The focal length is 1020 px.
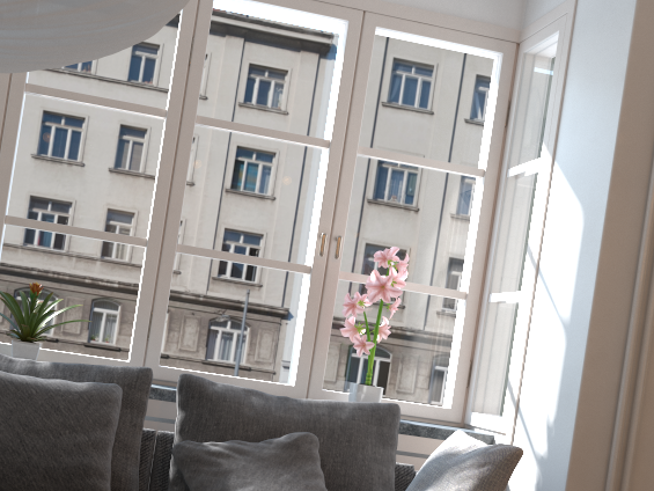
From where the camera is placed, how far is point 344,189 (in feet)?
14.2

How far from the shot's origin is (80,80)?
2317 inches

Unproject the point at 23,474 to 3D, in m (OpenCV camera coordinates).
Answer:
(-0.94, 0.71, 3.07)

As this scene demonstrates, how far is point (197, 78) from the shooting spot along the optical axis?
4.21 metres

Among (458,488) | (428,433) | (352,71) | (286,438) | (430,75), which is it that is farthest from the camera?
(430,75)

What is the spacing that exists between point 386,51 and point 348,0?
172 feet

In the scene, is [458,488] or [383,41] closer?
[458,488]

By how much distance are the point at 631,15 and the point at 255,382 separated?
76.6 inches

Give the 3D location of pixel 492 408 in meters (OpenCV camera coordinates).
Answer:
(4.62, 4.55, 28.78)

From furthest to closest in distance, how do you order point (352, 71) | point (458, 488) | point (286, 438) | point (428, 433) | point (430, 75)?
point (430, 75)
point (352, 71)
point (428, 433)
point (286, 438)
point (458, 488)

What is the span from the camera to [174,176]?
4160 millimetres

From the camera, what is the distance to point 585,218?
12.1 ft

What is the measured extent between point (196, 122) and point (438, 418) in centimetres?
160

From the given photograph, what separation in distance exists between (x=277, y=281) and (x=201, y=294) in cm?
433

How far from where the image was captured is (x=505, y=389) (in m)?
28.7

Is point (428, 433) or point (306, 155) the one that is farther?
point (306, 155)

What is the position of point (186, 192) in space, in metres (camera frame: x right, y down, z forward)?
(-7.97, -2.99, 58.29)

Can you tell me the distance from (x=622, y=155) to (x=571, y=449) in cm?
101

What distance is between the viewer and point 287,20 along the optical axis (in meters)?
28.2

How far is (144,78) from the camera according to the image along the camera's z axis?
58.9 m

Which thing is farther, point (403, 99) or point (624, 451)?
point (403, 99)

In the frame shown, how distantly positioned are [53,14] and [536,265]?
2.66m

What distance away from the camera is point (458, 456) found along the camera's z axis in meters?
3.15
